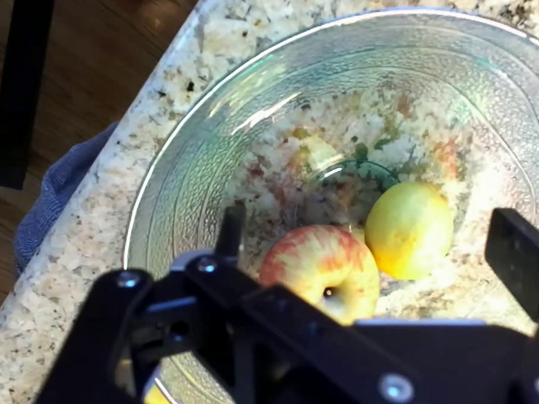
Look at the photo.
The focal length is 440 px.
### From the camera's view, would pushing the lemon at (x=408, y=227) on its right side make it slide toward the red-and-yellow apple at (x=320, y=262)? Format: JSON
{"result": "yes"}

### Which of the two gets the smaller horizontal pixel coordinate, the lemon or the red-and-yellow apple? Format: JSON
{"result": "the red-and-yellow apple"}

